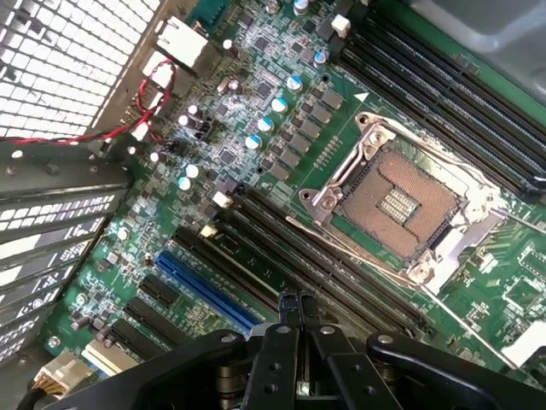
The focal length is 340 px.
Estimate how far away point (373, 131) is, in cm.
19.1
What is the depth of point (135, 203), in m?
0.221
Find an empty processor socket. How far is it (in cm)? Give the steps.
Pixel: (402, 201)
Edge pixels: (355, 175), (440, 233)
Apparent size = sqrt((440 - 355)^2 + (233 - 175)^2) = 103 px
Actual size: about 6.0 cm
Distance = focal length * actual size / apparent size = 340 * 6.0 / 103 = 19.8 cm
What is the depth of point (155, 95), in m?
0.194
